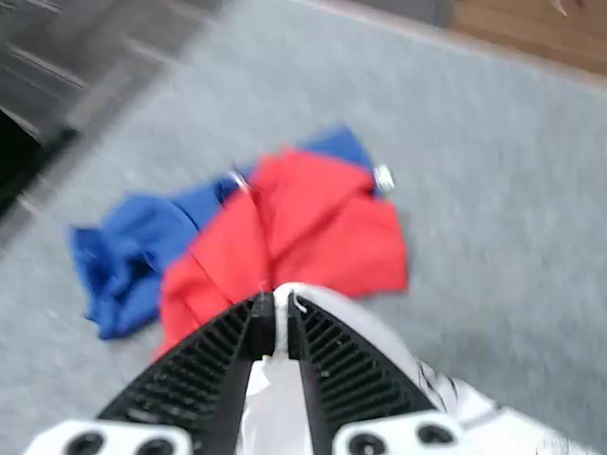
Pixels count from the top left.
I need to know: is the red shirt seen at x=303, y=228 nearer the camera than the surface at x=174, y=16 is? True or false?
true

